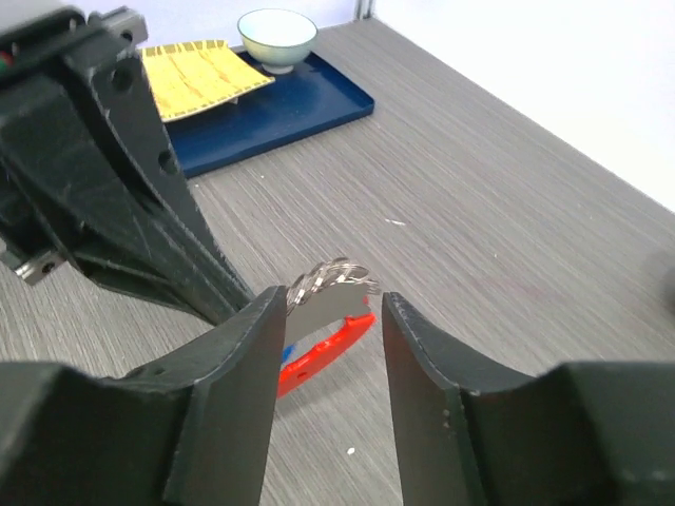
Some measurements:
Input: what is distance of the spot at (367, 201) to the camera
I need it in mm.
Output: ~467 mm
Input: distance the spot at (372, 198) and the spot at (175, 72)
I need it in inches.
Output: ~12.7 in
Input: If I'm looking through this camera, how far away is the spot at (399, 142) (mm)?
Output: ~543 mm
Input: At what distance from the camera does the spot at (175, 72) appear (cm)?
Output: ~54.7 cm
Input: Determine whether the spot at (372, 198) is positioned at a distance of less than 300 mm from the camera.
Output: no
